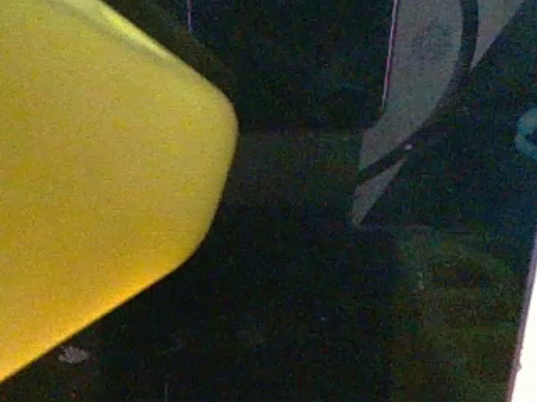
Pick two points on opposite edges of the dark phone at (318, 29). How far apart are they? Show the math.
Actual size: about 2.1 cm
Edges: (191, 27), (391, 31)
Size in pixels = sqrt((391 - 191)^2 + (31 - 27)^2) = 200 px
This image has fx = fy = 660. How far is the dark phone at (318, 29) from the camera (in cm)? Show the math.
Distance from the camera = focal length * actual size / size in pixels = 660 * 2.1 / 200 = 6.9 cm
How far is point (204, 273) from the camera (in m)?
0.08
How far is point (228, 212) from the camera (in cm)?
7.6
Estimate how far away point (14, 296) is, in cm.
4.3
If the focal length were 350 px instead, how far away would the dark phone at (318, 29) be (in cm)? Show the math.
Distance from the camera = focal length * actual size / size in pixels = 350 * 2.1 / 200 = 3.7 cm
